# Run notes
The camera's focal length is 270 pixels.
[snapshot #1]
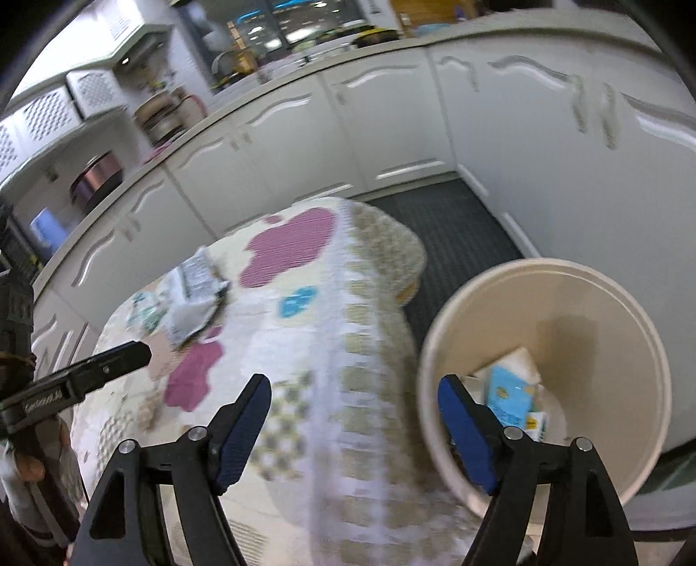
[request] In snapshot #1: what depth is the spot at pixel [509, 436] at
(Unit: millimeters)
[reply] 68 mm
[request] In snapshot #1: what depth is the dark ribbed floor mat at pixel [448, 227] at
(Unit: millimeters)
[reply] 980 mm
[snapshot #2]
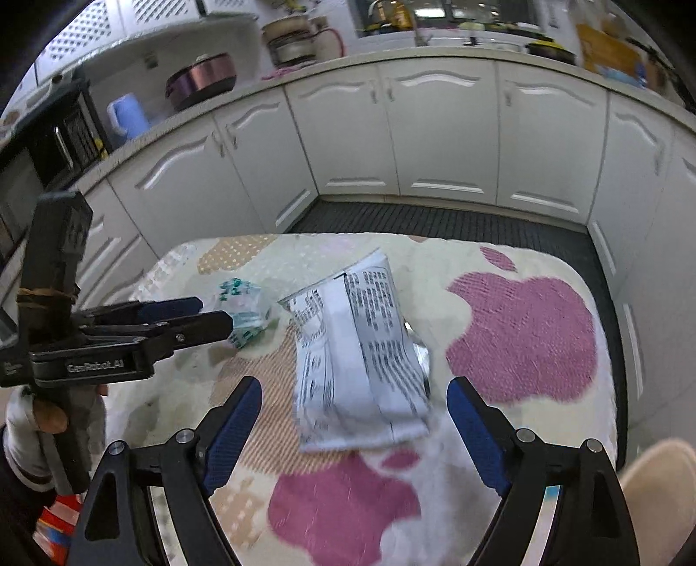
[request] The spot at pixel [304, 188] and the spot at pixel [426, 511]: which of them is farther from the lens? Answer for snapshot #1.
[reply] the spot at pixel [304, 188]
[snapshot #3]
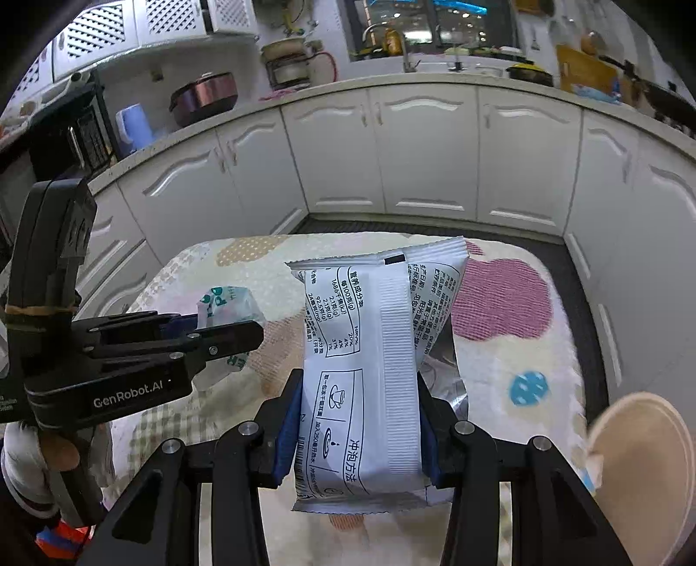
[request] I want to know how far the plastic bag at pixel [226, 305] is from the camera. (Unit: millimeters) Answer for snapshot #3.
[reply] 154 mm
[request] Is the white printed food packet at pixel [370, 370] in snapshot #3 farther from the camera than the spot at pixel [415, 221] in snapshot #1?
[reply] no
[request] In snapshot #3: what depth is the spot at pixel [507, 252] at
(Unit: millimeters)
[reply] 259 mm
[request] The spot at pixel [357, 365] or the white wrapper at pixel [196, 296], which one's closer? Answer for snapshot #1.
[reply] the spot at pixel [357, 365]
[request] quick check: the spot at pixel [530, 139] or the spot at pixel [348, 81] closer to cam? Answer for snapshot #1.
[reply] the spot at pixel [530, 139]
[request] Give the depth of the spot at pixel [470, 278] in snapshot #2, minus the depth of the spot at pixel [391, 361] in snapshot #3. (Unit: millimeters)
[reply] 115 mm
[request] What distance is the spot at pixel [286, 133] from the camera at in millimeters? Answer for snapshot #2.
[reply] 1026 mm
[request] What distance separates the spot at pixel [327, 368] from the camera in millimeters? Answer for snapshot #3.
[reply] 98 mm
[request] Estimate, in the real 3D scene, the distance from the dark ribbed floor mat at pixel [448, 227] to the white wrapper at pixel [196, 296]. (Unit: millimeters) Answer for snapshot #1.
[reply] 967 mm
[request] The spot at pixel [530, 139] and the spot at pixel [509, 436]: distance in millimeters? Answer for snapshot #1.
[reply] 676 mm
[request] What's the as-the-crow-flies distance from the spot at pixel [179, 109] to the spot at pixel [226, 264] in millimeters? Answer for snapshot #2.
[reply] 1089 mm
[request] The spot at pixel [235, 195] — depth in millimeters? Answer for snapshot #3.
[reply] 953 mm
